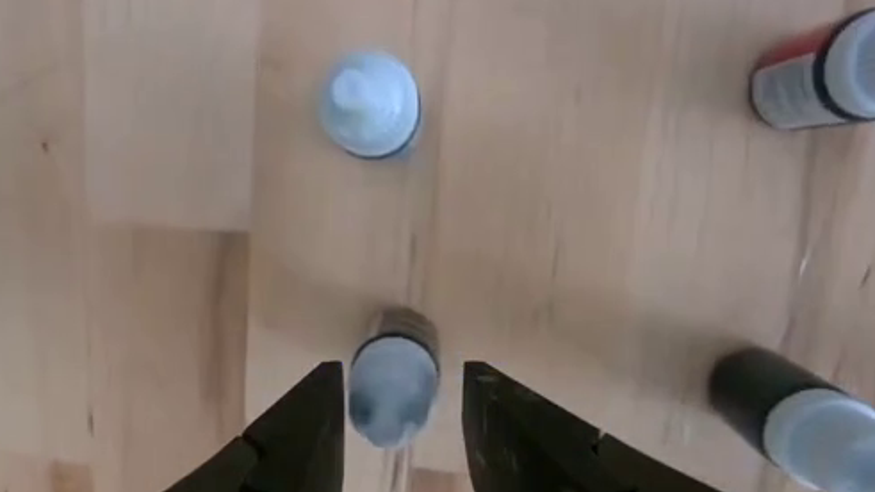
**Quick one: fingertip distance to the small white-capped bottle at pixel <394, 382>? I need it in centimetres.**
0.3 centimetres.

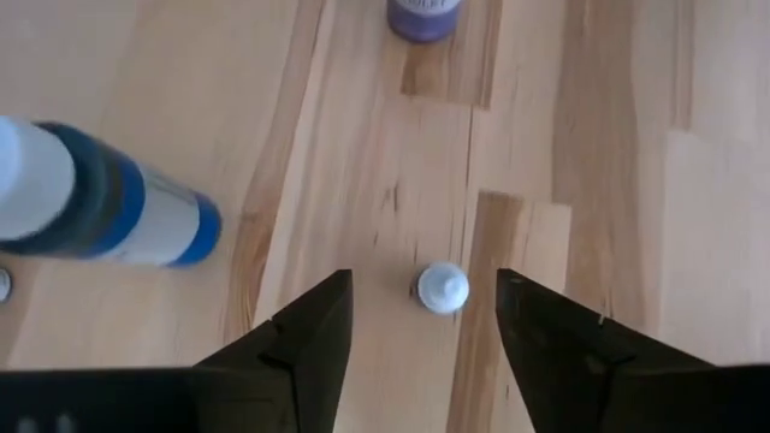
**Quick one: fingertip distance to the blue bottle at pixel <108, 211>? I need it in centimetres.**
8.7 centimetres.

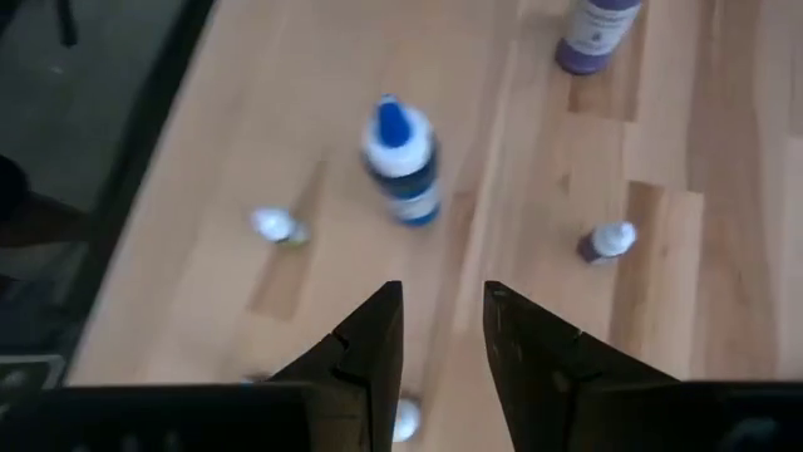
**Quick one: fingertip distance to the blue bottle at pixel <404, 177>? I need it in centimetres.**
8.1 centimetres.

